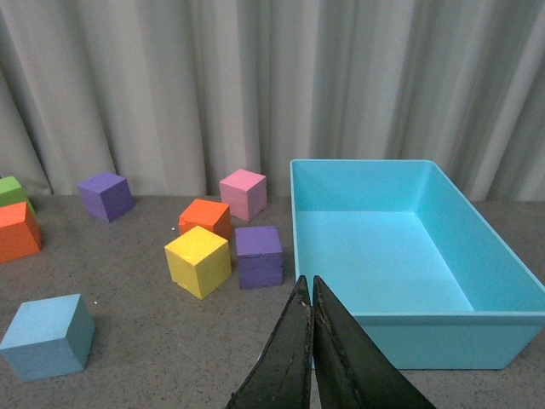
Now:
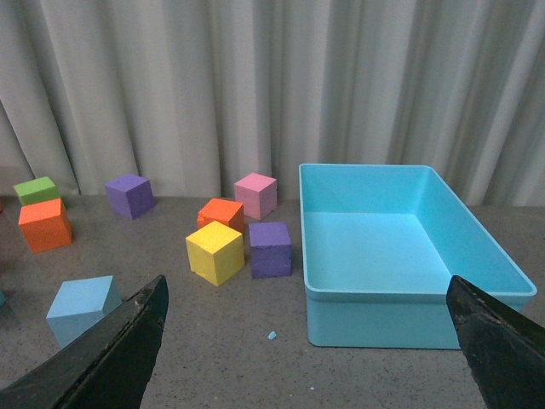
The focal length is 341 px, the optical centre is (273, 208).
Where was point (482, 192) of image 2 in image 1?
[484, 186]
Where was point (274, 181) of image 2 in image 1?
[263, 178]
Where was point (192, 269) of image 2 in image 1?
[173, 280]
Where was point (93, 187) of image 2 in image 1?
[66, 187]
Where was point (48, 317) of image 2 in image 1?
[2, 348]
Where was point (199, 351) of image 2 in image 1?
[180, 378]
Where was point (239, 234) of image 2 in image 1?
[225, 241]
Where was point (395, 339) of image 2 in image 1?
[400, 361]
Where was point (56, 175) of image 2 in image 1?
[23, 175]
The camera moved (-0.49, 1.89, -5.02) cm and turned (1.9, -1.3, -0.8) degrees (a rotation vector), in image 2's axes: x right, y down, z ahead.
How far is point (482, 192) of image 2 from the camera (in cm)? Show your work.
Match in image 1: (484, 186)
Lens distortion: small
Without the rotation = (484, 186) rotated by (-1.9, 1.3, 0.8) degrees = (495, 200)
Shift in x = 495 - 482 = 13 px
Pixels from centre = 495 - 273 = 222 px
Depth = (focal length * move right - pixels from centre * move ahead) / shift = (341 * (-0.49) - 222 * (-5.02)) / 13 = (-167.09 - (-1114.44)) / 13 = 947.35 / 13 = 72.9 cm
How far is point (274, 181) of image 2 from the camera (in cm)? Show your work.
Match in image 1: (263, 178)
Lens distortion: small
Without the rotation = (263, 178) rotated by (-1.9, 1.3, 0.8) degrees = (271, 189)
Shift in y = 189 - 181 = 8 px, too small to triangulate
Estimated depth ≈ 66.4 cm
